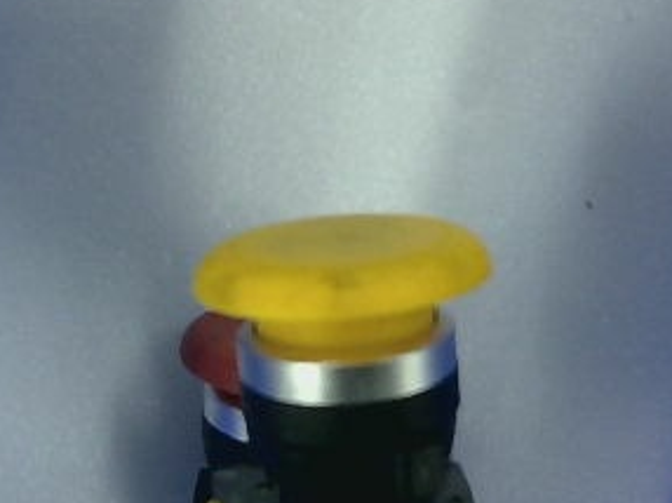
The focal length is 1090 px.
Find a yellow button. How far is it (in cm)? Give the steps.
Position in the image: (334, 287)
Opposite edges: (193, 286), (475, 286)
Size in pixels = 475 - 193 = 282 px
Actual size: about 3.8 cm
Distance from the camera = focal length * actual size / size in pixels = 1090 * 3.8 / 282 = 14.7 cm
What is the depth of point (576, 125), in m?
0.22
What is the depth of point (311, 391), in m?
0.14
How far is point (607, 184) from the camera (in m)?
0.23
